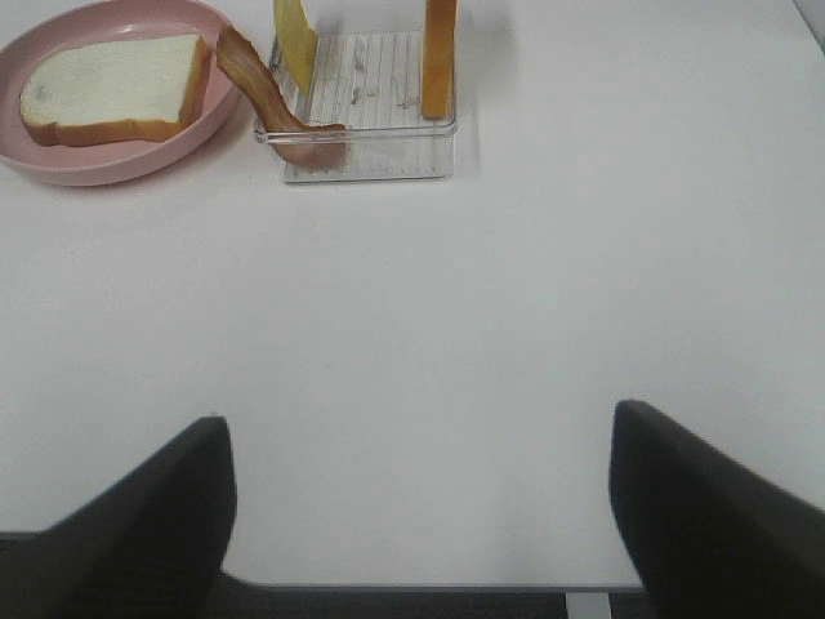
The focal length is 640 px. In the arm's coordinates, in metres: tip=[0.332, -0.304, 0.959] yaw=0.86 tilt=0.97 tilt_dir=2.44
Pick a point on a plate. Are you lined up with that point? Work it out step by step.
Plate: pixel (129, 148)
Going straight down, the gripper lands at: (407, 618)
Error right in the picture ≈ -0.200 m
Error up in the picture ≈ 0.306 m
Picture right, in the arm's axes = (cos(yaw), sin(yaw)) = (cos(0.86), sin(0.86)) = (0.652, 0.758)
Picture up, in the arm's axes = (-sin(yaw), cos(yaw)) = (-0.758, 0.652)
Move = error right × picture right + error up × picture up = -0.200 × (0.652, 0.758) + 0.306 × (-0.758, 0.652) = (-0.362, 0.048) m
Goal = tip + move = (0.332, -0.304) + (-0.362, 0.048) = (-0.030, -0.256) m
Distance to move = √((-0.362)² + 0.048²) = 0.365 m
Lined up (within 0.02 m)? 0.365 ≥ 0.02, so no
